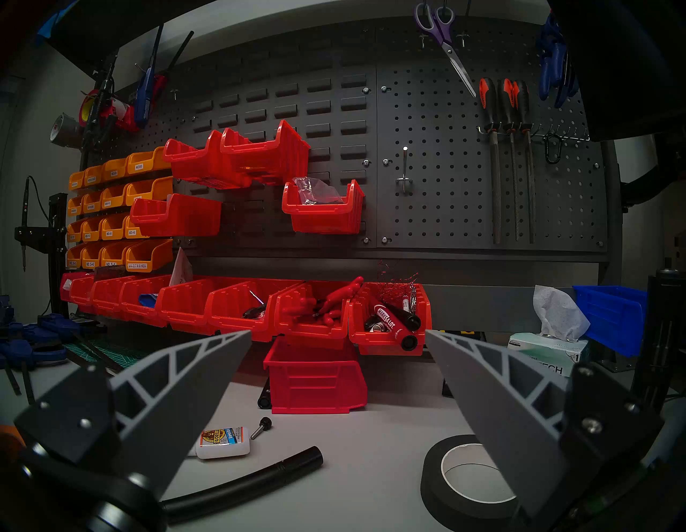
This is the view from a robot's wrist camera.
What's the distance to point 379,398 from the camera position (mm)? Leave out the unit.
374
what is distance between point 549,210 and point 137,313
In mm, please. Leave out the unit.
764
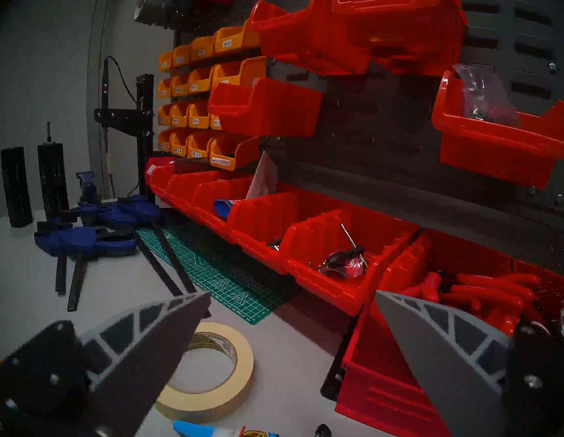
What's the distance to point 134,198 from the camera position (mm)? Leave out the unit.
625
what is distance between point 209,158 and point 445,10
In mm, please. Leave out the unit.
478
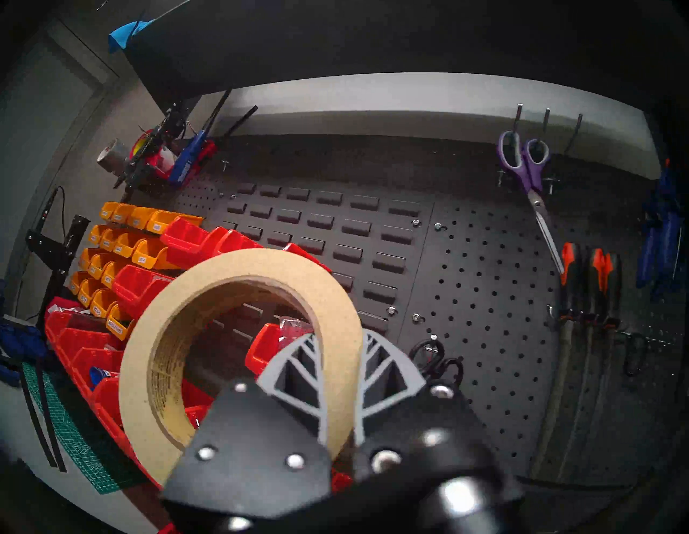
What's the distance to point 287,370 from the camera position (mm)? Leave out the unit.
92
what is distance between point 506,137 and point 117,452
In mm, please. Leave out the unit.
791
